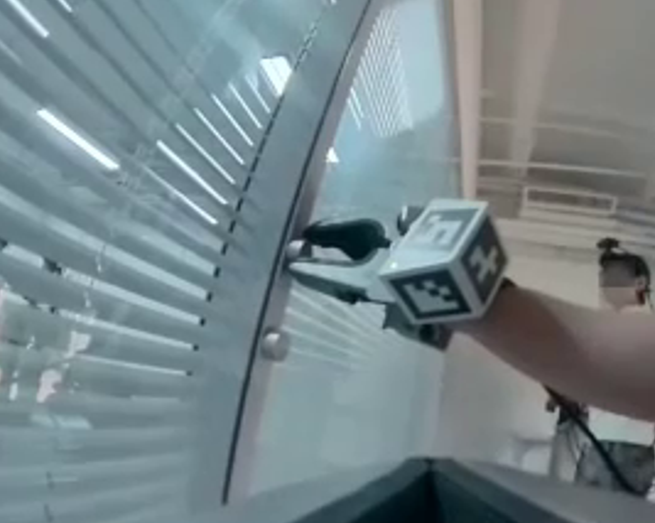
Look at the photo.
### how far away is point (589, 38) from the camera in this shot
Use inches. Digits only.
78.7

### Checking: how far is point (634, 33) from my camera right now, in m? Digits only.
1.789

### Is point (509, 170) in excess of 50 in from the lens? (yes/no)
Yes

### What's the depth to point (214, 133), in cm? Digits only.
31.1

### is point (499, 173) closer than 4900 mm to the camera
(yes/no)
Yes

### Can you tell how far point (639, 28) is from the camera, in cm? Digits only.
174.1

